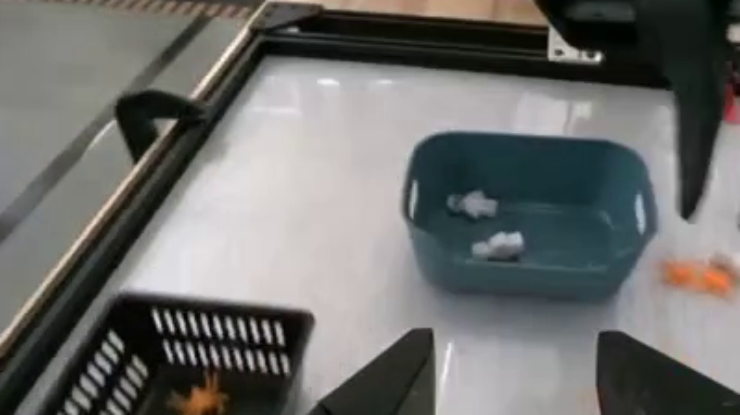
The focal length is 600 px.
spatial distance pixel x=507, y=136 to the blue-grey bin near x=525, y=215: 0.06 meters
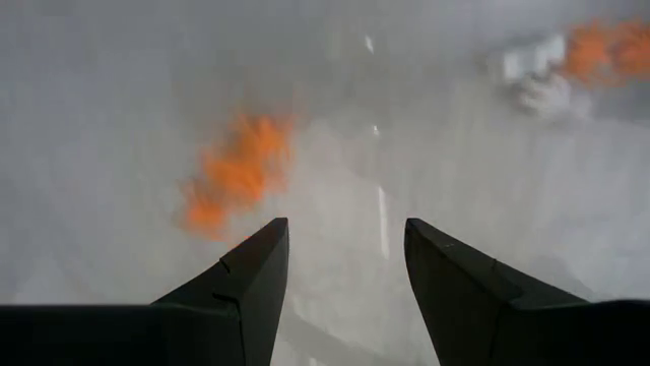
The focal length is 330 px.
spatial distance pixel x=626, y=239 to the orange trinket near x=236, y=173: 0.23 meters
